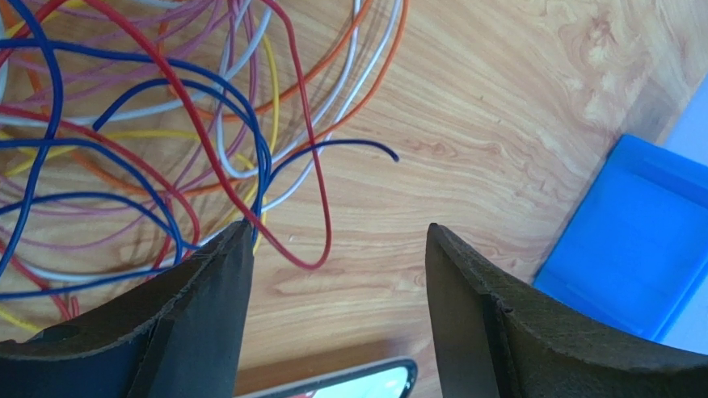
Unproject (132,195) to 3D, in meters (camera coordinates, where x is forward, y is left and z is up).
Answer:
(0.164, 0.070, 0.001)

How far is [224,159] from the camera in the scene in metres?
0.18

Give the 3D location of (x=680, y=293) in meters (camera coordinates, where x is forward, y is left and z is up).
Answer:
(0.451, -0.276, -0.079)

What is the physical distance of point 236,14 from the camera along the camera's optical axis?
0.427 feet

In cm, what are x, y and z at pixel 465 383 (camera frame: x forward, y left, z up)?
(10.2, -2.1, -3.5)

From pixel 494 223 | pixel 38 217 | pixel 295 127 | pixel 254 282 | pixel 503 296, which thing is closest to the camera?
pixel 503 296

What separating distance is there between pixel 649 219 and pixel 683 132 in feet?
0.94

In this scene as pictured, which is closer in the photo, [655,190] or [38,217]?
[38,217]

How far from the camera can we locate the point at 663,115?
56.9cm

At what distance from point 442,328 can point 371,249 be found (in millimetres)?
159

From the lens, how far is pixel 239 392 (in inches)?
10.36

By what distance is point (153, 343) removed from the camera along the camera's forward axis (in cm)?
7.2

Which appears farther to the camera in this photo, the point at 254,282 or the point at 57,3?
the point at 254,282

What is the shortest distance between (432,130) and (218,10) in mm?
145

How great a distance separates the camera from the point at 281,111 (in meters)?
0.19

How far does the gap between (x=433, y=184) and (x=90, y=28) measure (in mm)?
202

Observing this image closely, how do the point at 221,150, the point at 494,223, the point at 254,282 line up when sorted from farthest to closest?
1. the point at 494,223
2. the point at 254,282
3. the point at 221,150

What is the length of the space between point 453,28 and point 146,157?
0.15 metres

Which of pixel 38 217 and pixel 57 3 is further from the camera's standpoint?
pixel 38 217

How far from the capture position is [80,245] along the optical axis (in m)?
0.16

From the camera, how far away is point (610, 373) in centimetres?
4.9

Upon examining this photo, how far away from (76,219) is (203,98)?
52mm

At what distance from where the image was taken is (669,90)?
54.1 centimetres
